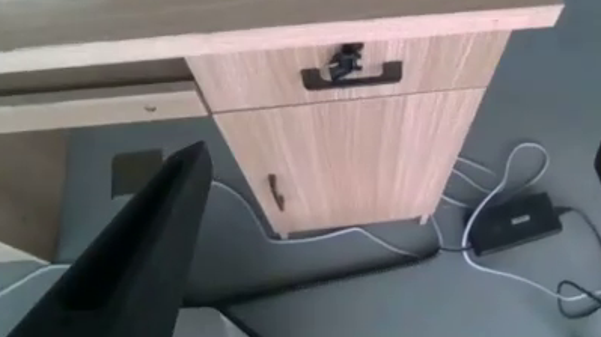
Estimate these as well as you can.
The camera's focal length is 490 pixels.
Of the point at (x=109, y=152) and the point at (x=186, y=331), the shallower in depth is the point at (x=186, y=331).
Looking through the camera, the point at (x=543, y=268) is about 107 cm away.
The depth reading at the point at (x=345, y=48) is 47 cm.
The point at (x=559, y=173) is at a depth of 116 cm.
